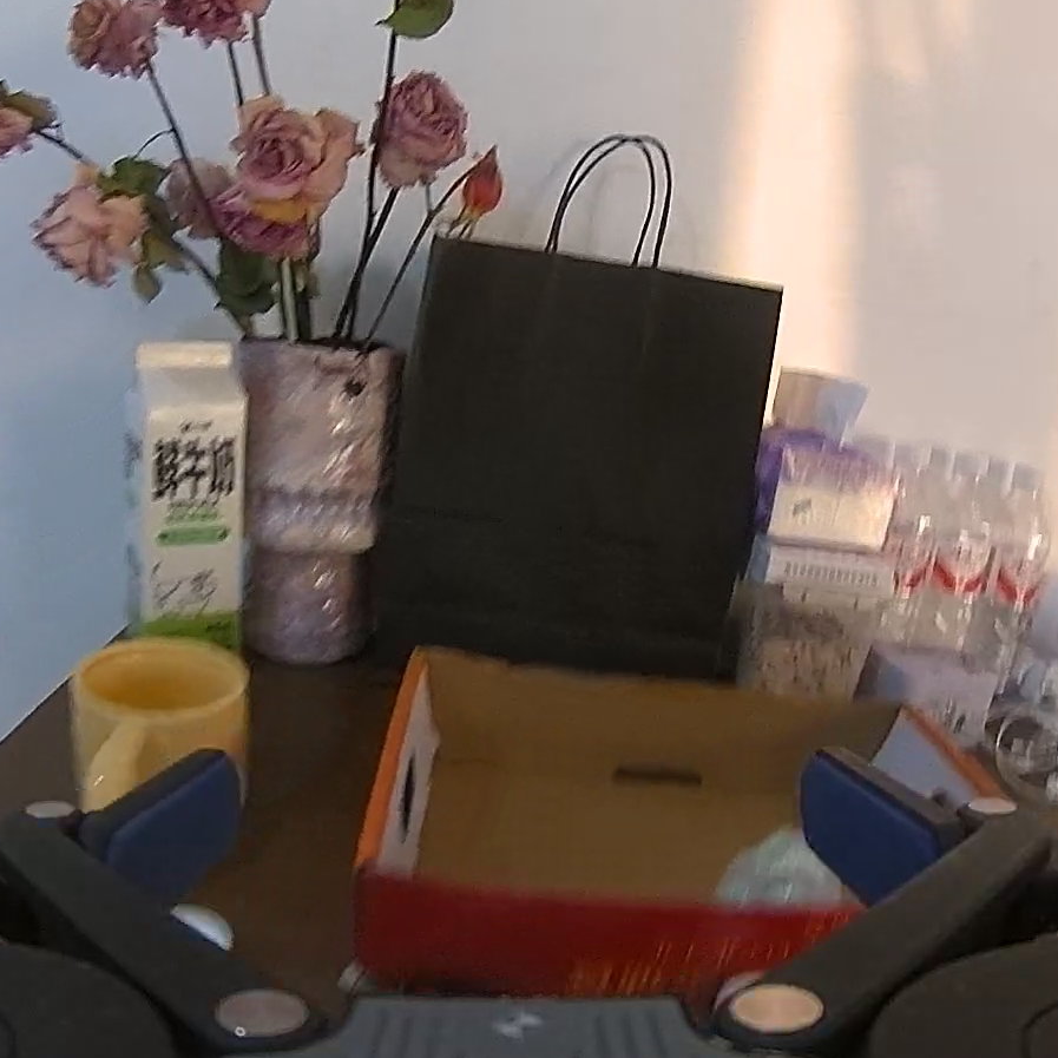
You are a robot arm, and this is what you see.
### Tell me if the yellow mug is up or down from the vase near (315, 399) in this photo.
Down

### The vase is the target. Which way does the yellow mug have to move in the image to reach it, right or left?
Right

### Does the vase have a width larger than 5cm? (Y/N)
Y

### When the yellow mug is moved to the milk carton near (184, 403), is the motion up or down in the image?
Up

